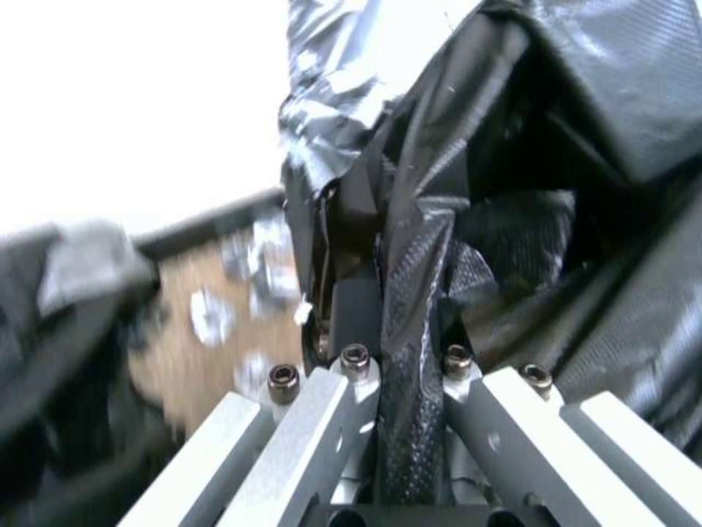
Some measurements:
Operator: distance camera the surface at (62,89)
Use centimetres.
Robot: 34
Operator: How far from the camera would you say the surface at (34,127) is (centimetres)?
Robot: 34
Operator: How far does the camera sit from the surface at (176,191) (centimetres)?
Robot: 47
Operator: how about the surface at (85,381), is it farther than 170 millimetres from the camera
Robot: Yes
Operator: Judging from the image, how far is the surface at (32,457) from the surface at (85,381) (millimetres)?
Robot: 57
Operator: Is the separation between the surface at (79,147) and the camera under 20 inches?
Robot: Yes
